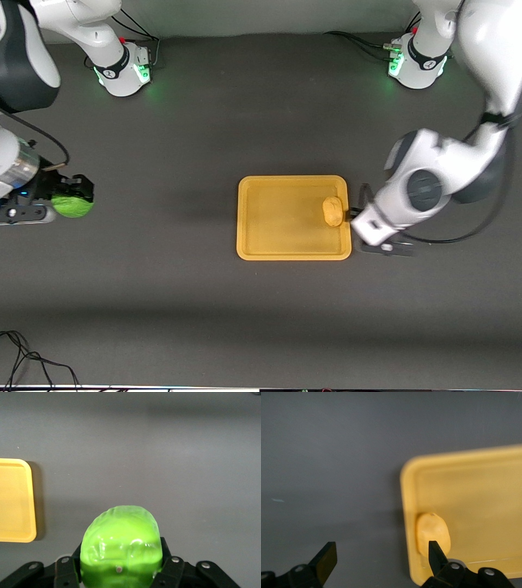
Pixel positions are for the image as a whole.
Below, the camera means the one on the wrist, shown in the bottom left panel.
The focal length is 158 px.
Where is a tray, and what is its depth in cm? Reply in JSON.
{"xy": [14, 500], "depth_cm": 51.2}
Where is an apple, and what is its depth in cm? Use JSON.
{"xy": [121, 549], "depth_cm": 11.1}
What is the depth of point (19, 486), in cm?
50.3
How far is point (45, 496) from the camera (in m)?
0.508
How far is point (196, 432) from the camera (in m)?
0.461
